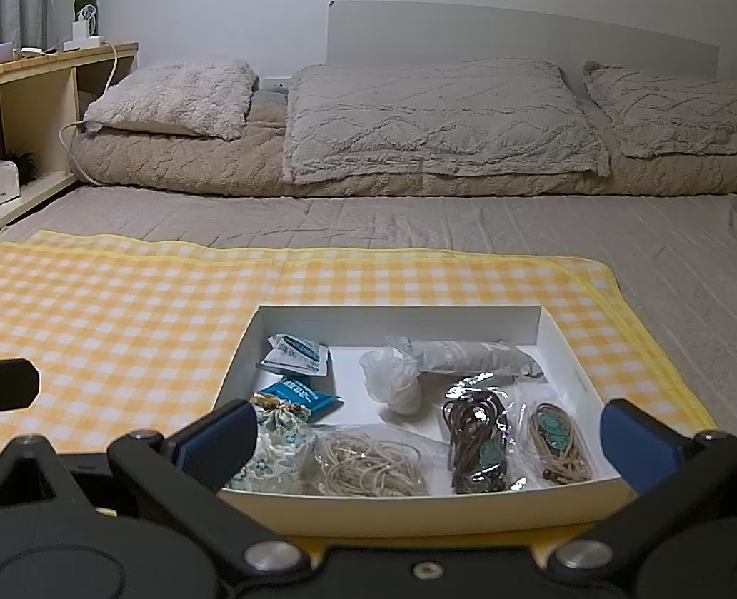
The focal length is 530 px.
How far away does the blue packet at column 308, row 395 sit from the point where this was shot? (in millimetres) 487 mm or so.
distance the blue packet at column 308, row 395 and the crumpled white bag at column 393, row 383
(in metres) About 0.083 m, straight-line.
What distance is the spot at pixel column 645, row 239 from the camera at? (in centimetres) I'd estimate 85.7 cm.
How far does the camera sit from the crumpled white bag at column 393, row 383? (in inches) Depth: 18.2 in.
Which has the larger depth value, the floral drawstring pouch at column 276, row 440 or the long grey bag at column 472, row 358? It's the long grey bag.
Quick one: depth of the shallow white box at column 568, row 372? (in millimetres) Somewhere near 487 mm.
